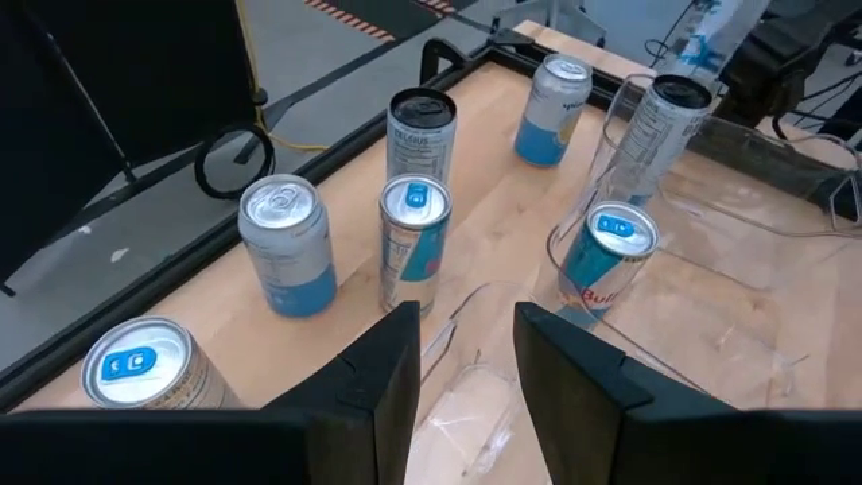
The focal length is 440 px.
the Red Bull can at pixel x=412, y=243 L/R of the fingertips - left
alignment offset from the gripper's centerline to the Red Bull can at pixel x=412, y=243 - left 1 inch / down 2 inches
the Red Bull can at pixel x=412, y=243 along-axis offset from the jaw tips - 8 inches
